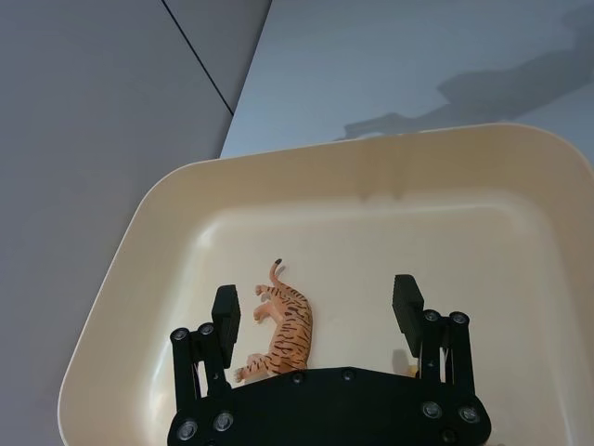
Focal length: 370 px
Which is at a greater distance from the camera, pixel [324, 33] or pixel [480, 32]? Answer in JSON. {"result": "pixel [324, 33]"}
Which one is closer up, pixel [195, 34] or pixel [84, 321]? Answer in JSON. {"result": "pixel [84, 321]"}
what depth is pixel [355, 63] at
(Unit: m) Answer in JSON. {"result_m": 0.518}
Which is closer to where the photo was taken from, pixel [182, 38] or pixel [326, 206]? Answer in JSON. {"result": "pixel [326, 206]"}
